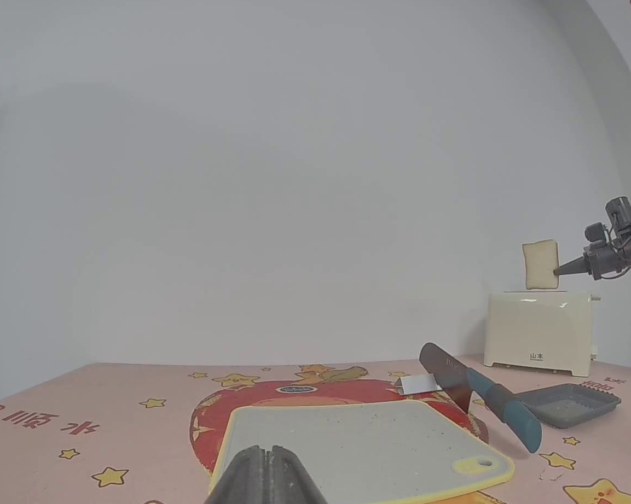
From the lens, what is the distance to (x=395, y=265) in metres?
0.68

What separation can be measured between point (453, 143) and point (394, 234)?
1.157ft

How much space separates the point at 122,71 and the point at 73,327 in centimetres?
70.6

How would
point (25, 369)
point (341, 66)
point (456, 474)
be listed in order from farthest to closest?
1. point (341, 66)
2. point (25, 369)
3. point (456, 474)

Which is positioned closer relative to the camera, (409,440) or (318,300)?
(409,440)

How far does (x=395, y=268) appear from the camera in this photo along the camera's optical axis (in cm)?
67.8

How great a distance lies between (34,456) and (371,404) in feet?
1.30

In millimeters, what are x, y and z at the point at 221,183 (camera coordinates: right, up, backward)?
(-206, 160, -624)

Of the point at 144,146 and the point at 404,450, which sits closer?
the point at 404,450

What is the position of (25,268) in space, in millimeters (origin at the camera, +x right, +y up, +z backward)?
(-707, -6, -481)

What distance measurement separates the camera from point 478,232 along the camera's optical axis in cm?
75.2

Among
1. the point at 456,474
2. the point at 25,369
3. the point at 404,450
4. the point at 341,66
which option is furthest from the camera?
the point at 341,66

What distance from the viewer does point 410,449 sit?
226 millimetres

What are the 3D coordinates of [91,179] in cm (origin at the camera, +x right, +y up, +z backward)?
(-52.7, 20.4, -56.0)

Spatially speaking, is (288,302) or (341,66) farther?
(341,66)

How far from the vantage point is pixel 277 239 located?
628mm

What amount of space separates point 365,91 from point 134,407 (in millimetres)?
876

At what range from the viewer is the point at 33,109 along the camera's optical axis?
55.3cm

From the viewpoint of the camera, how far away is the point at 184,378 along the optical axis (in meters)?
0.44

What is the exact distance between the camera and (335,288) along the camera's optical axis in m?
0.64

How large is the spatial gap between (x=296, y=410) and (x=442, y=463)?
0.613 feet

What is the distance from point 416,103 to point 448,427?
80.8 cm

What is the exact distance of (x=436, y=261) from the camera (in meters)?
0.71
